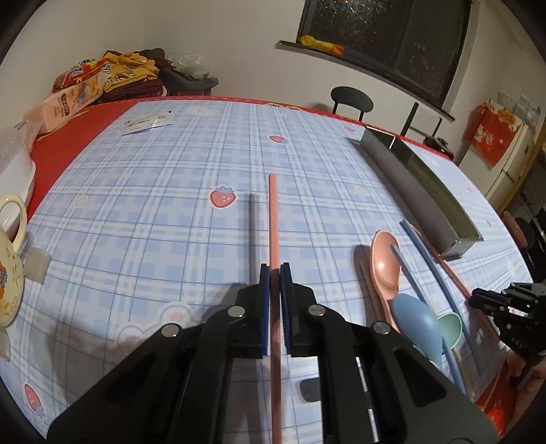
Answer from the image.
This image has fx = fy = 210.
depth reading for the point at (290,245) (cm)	17.3
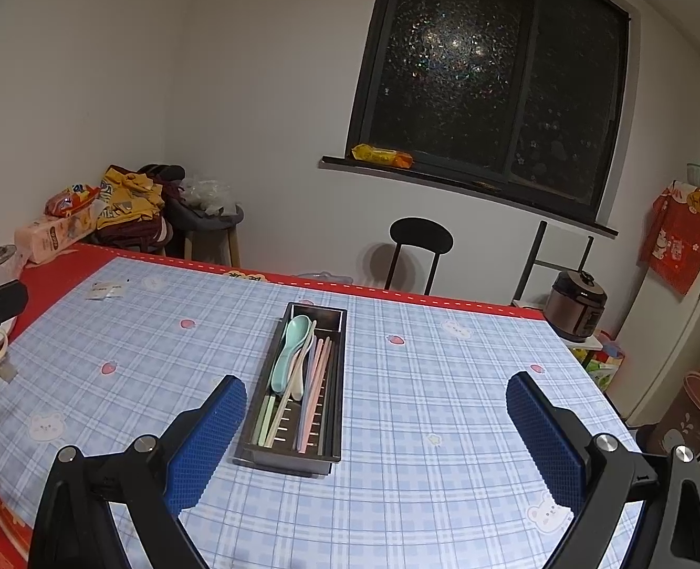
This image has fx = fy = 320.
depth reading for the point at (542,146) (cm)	130.4
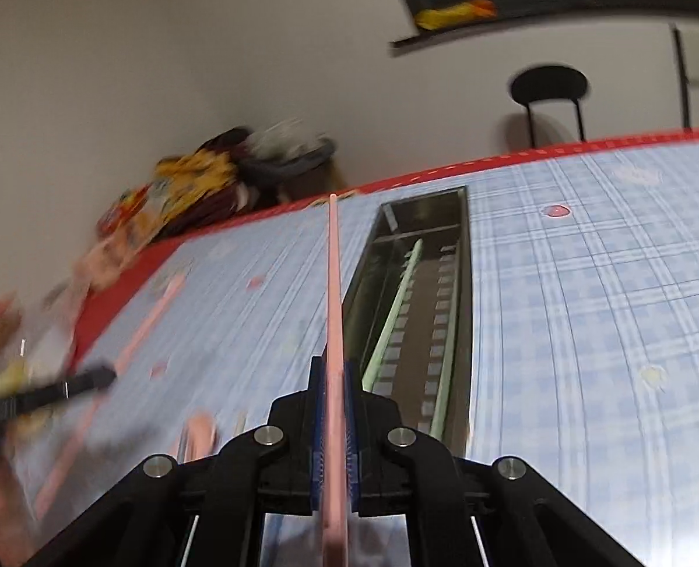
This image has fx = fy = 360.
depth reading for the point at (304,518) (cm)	18.0
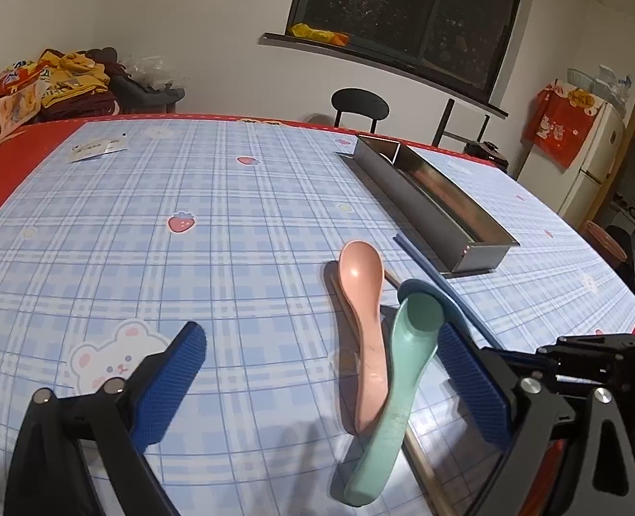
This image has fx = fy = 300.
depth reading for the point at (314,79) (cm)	114.4
